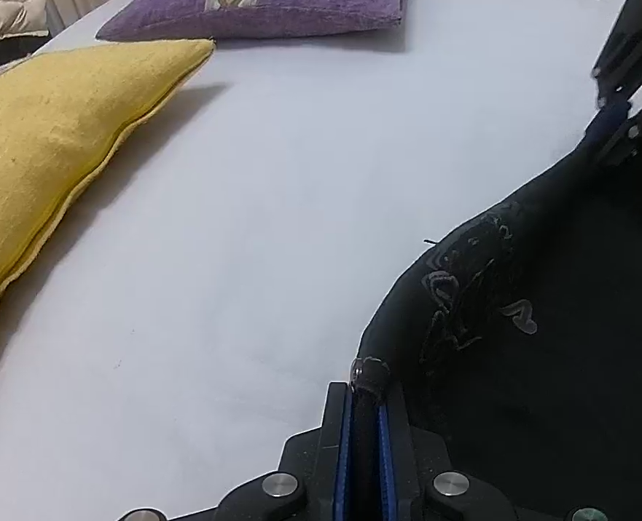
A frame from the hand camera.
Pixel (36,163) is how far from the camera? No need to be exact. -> About 26 centimetres
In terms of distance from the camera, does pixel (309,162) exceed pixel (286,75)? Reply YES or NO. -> NO
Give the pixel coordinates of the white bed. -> (230,219)
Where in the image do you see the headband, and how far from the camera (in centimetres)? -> I can't tell, because I don't see any headband.
